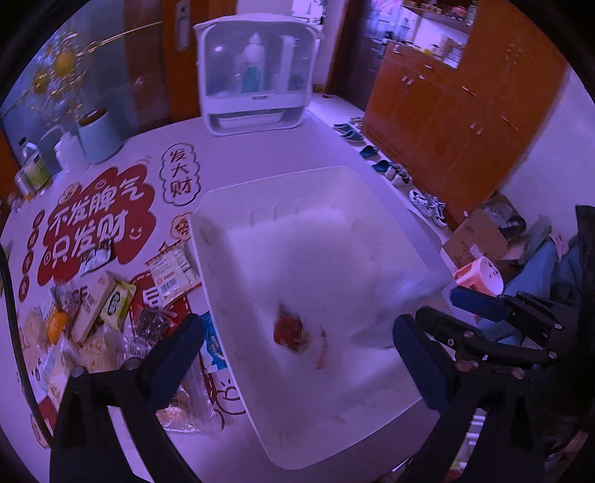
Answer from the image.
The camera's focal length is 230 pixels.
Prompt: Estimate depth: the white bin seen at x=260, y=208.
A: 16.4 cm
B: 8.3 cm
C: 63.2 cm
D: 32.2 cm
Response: D

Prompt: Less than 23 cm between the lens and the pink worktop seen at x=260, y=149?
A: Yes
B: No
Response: B

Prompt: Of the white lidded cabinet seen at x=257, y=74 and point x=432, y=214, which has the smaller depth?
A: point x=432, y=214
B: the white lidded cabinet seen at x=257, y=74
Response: B

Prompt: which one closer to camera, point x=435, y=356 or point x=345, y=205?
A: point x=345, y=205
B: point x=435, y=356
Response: B

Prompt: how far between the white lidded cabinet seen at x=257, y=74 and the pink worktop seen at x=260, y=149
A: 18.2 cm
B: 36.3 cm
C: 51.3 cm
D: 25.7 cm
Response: A

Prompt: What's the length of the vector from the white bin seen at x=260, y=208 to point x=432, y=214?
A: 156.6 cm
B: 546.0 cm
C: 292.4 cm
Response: A

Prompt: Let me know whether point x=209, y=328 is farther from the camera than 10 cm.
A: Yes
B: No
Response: A

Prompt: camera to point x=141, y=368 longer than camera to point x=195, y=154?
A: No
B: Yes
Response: A

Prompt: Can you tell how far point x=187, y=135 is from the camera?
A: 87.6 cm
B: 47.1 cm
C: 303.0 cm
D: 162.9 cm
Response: B

